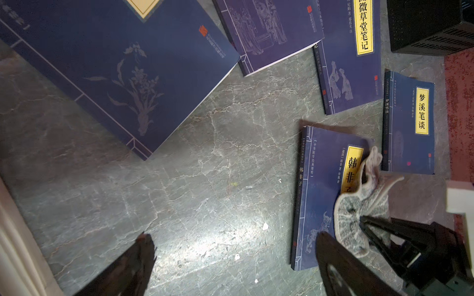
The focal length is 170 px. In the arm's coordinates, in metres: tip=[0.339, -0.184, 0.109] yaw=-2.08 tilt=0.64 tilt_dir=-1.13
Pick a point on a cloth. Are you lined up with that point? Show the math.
Cloth: at (356, 215)
Spot straight below the gripper: (199, 198)
Error right in the image ~ 0.241 m
Error up in the image ~ -0.043 m
Image right, in the arm's axes = (cos(yaw), sin(yaw)) = (cos(-2.08), sin(-2.08)) = (-0.487, -0.873)
Image up, in the arm's axes = (-sin(yaw), cos(yaw)) = (0.873, -0.487)
Move = error right * image right + error up * image up = 0.241 * (-0.487, -0.873) + (-0.043) * (0.873, -0.487) = (-0.155, -0.189) m
New position = tip + move = (0.339, -0.184) + (-0.155, -0.189) = (0.184, -0.373) m
Length of the move = sqrt((-0.155)**2 + (-0.189)**2) = 0.244 m
Lined up (within 0.02 m)? 0.244 >= 0.02, so no
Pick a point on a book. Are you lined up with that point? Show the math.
Book: at (321, 194)
Spot straight below the gripper: (199, 198)
Error right in the image ~ 0.177 m
Error up in the image ~ -0.009 m (measured parallel to the ground, though from here the point appears above the landing spot)
Image right, in the arm's axes = (cos(yaw), sin(yaw)) = (cos(-2.08), sin(-2.08)) = (-0.487, -0.873)
Image up, in the arm's axes = (-sin(yaw), cos(yaw)) = (0.873, -0.487)
Move = error right * image right + error up * image up = 0.177 * (-0.487, -0.873) + (-0.009) * (0.873, -0.487) = (-0.094, -0.150) m
New position = tip + move = (0.339, -0.184) + (-0.094, -0.150) = (0.245, -0.334) m
Length of the move = sqrt((-0.094)**2 + (-0.150)**2) = 0.177 m
Lined up (within 0.02 m)? 0.177 >= 0.02, so no
